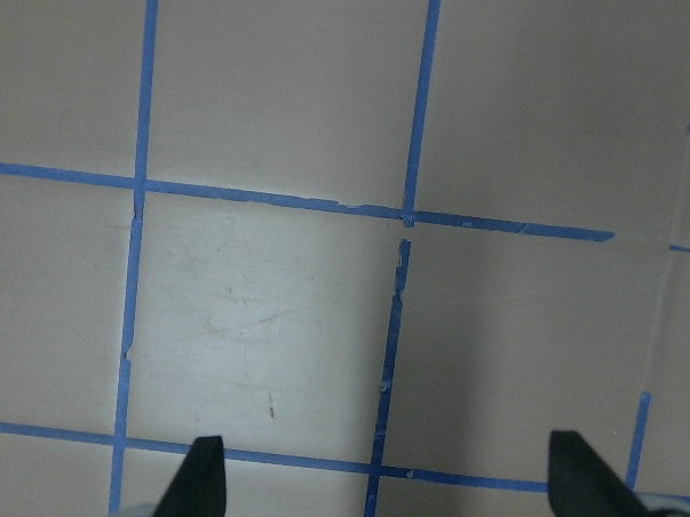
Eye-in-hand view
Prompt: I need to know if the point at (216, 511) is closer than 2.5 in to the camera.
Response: no

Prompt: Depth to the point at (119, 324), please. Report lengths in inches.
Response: 19.1 in

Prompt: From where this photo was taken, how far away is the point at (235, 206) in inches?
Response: 18.7 in

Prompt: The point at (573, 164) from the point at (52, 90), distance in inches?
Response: 18.3 in

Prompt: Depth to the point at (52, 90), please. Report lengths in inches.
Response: 18.2 in

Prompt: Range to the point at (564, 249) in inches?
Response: 18.9 in

